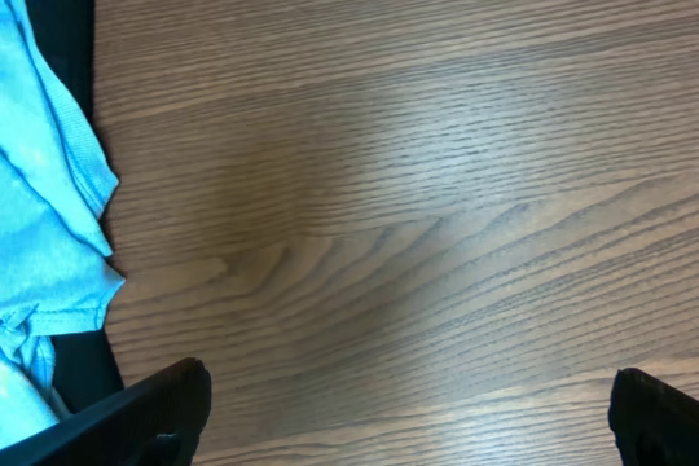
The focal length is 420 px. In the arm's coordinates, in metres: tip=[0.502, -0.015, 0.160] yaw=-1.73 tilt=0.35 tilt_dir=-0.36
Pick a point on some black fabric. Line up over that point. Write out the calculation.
Black fabric: at (88, 377)
Spot straight below the gripper: (392, 258)
Gap right in the picture ≈ -0.181 m
Gap up in the picture ≈ -0.071 m
Picture right, in the arm's axes = (cos(yaw), sin(yaw)) = (cos(-1.73), sin(-1.73)) = (-0.159, -0.987)
Picture up, in the arm's axes = (-sin(yaw), cos(yaw)) = (0.987, -0.159)
Move = gap right · picture right + gap up · picture up = -0.181 · (-0.159, -0.987) + (-0.071) · (0.987, -0.159) = (-0.041, 0.190) m
New position = tip + move = (0.502, -0.015) + (-0.041, 0.190) = (0.461, 0.175) m
Distance to move = √((-0.041)² + 0.190²) = 0.194 m
Lined up to begin with (within 0.02 m)? 0.194 ≥ 0.02, so no
